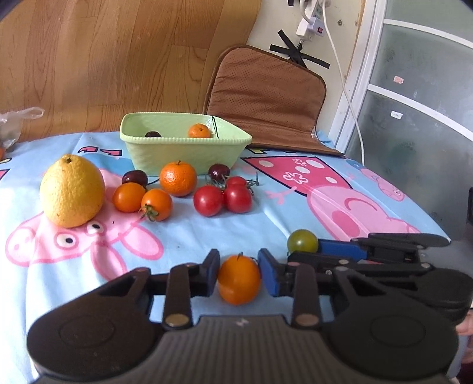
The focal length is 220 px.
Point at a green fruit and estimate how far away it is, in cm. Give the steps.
Pixel: (303, 240)
Opposite edges: (287, 241), (318, 240)
Size in pixels = sqrt((318 - 287)^2 + (241 - 240)^2) = 31 px
Physical size: about 2.7 cm
Distance = focal length * physical size / size in pixels = 220 * 2.7 / 31 = 19.2 cm
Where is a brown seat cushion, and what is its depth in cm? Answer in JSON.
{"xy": [262, 92], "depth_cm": 52.2}
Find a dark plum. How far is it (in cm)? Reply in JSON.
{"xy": [137, 176], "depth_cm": 20.7}
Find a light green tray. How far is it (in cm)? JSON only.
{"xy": [150, 154], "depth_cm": 23.0}
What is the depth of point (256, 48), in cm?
44.8
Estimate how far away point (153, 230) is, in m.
0.180
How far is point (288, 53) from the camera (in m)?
0.497
